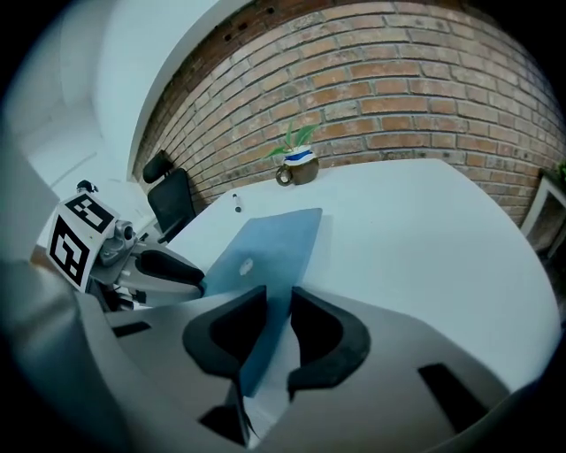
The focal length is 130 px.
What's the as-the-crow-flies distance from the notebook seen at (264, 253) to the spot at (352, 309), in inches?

4.4 in

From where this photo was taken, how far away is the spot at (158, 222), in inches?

36.6 in

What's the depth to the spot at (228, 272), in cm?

15.8 cm

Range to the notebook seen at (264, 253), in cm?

15.7 cm

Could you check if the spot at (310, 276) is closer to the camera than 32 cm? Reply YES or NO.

YES

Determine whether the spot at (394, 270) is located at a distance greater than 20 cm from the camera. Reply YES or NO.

NO

